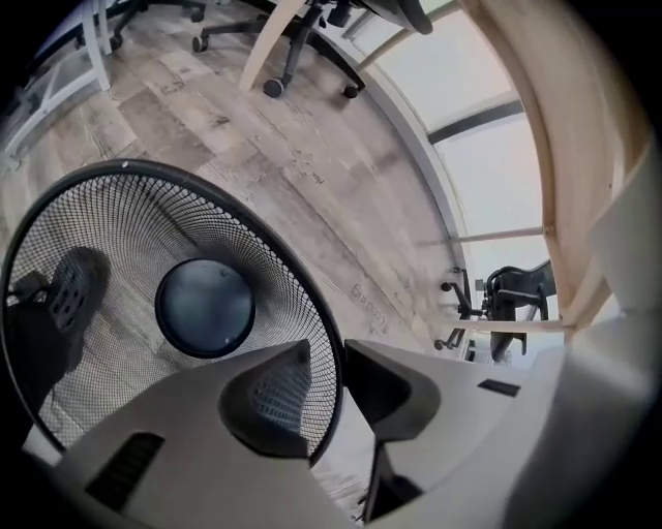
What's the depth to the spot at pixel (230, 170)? Roughly 0.270 m
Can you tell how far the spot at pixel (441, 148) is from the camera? Roughly 0.794 m
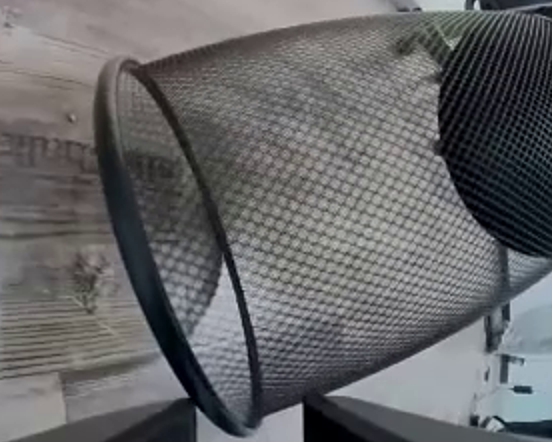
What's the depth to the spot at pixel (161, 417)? Roughly 0.075 m
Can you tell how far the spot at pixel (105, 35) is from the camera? Roughly 0.247 m
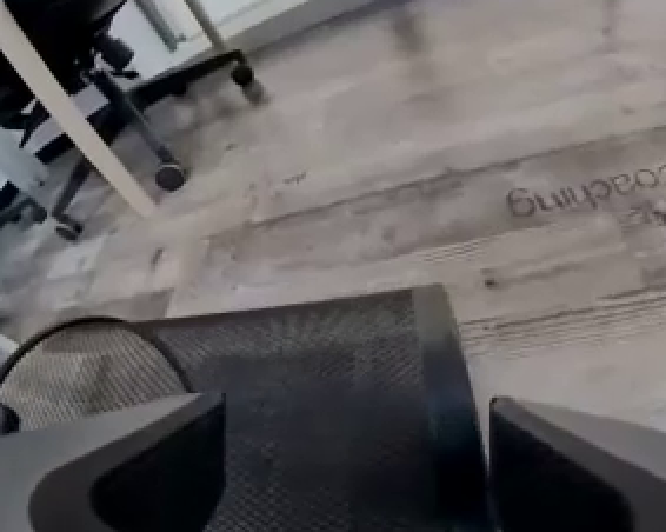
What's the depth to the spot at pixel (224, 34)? Roughly 1.060 m
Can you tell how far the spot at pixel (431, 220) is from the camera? Roughly 0.392 m
